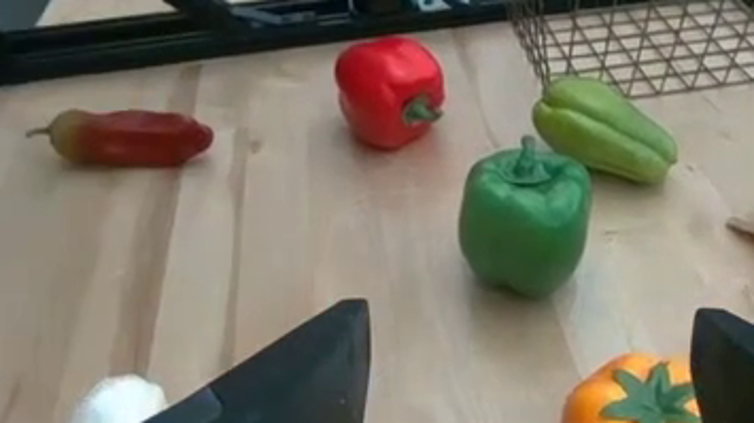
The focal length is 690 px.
If this photo were mirrored by mistake, on which side of the green calyx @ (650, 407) would the green pepper @ (527, 185) appear, right or left?
Right
If a cord tied at the lens exactly reached the red pepper @ (391, 83), would it be too short for the green calyx?
No
Seen from the camera, does reaching the green pepper @ (527, 185) from its left put the hand between the green calyx and the green pepper @ (527, 185)?
No
If a sensor reports each object's distance from the lens in meters, which reading would be higher, the green calyx or the red pepper @ (391, 83)?
The red pepper
